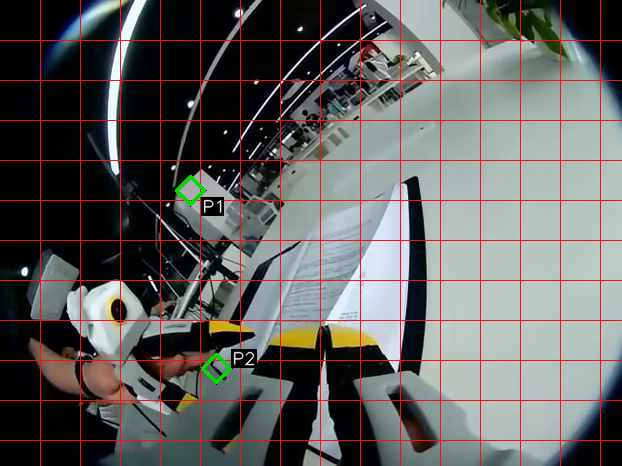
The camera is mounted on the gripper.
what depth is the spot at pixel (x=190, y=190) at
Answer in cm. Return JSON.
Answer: {"answer_cm": 405.6}
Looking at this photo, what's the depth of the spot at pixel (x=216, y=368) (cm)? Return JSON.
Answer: {"answer_cm": 33.2}
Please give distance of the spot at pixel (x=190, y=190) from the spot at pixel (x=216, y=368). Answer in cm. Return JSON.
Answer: {"answer_cm": 490.3}
